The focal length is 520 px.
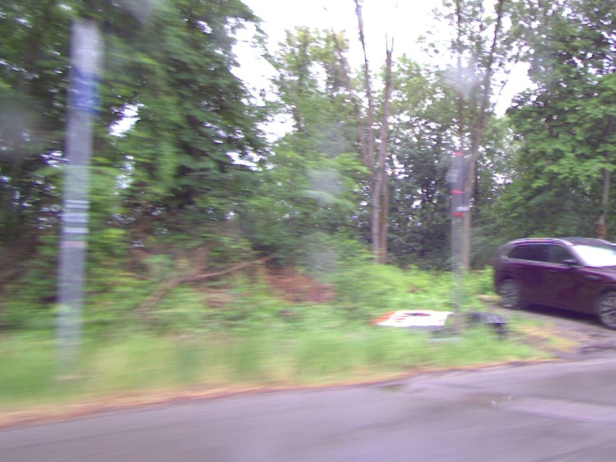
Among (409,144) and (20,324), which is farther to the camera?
(409,144)

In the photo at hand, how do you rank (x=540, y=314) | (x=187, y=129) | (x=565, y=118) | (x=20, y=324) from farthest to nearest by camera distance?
(x=565, y=118)
(x=187, y=129)
(x=540, y=314)
(x=20, y=324)

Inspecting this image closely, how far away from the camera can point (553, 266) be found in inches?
428

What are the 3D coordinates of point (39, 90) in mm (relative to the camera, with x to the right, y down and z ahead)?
(-10689, -5480, 22849)

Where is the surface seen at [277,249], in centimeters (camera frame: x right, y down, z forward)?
(-96, 59, 1758)

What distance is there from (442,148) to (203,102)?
21103mm

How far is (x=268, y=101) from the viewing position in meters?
18.0

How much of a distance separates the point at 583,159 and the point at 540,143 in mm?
2025

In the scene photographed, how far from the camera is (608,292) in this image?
939 cm

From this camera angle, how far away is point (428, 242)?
115 feet

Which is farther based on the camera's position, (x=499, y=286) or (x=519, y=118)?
(x=519, y=118)

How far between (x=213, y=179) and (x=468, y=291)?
901cm

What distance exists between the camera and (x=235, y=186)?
19.2 meters

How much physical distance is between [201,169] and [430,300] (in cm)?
844

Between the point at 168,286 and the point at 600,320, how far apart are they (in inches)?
333

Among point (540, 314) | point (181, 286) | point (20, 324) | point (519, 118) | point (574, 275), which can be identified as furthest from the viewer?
point (519, 118)

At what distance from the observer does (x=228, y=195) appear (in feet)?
52.9

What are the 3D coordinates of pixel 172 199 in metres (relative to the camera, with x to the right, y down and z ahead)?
(-4.83, -1.11, 19.96)

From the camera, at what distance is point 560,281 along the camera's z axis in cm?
1063

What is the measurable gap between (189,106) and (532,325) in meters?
12.4

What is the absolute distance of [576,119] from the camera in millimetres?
22398

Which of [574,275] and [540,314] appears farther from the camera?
[540,314]

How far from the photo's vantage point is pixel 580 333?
899cm
